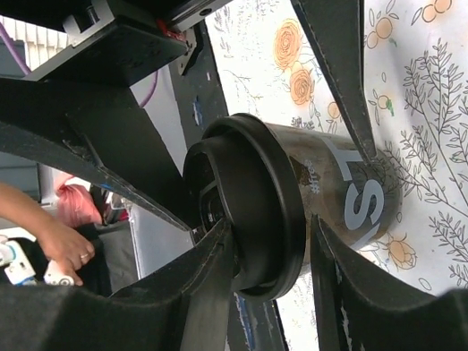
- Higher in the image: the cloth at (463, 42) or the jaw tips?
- the cloth at (463, 42)
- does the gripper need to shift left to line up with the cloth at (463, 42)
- no
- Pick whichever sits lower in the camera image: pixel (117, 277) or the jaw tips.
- pixel (117, 277)
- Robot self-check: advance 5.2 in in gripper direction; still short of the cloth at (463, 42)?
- no
